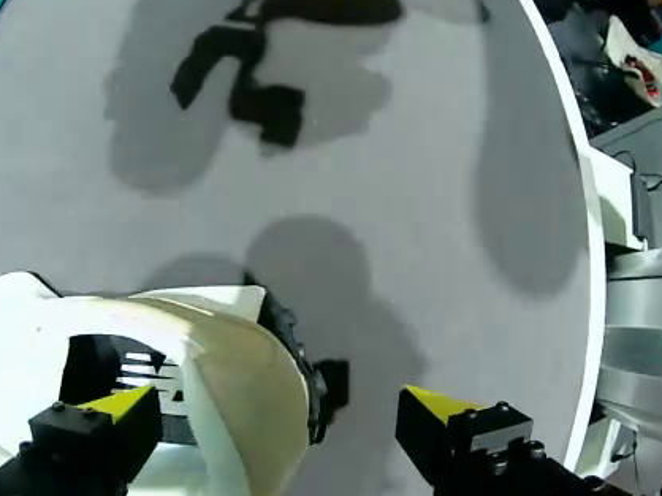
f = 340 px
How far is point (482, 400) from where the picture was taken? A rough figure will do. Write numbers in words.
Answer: Twenty centimetres.
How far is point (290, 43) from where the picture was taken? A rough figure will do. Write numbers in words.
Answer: Twenty centimetres.
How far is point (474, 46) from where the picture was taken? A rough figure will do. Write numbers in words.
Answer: Twenty-four centimetres.
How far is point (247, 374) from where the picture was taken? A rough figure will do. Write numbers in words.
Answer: Eight centimetres.
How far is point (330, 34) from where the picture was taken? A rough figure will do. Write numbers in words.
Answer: Twenty-one centimetres.
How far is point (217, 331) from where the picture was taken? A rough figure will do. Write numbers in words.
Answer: Ten centimetres.
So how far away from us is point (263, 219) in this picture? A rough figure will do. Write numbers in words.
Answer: Nineteen centimetres.
